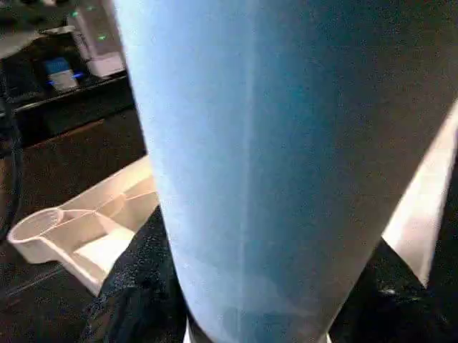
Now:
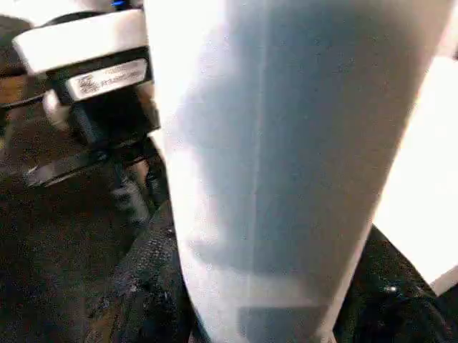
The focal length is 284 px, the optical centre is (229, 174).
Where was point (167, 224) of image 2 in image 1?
on the gripper
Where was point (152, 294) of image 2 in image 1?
on the gripper
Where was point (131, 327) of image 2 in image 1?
on the gripper
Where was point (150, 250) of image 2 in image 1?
on the gripper
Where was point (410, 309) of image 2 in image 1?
on the gripper
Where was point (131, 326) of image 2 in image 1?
on the gripper
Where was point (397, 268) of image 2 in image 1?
on the gripper
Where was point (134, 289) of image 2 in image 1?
on the gripper
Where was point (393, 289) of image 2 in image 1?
on the gripper
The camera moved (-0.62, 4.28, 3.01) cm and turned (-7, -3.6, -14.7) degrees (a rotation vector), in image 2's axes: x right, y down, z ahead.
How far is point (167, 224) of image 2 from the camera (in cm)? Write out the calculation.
Match in image 1: it moves with the camera, so can't triangulate
Estimated depth ~ 7.7 cm
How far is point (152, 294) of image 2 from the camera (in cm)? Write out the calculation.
Match in image 1: it moves with the camera, so can't triangulate
Estimated depth ~ 6.1 cm
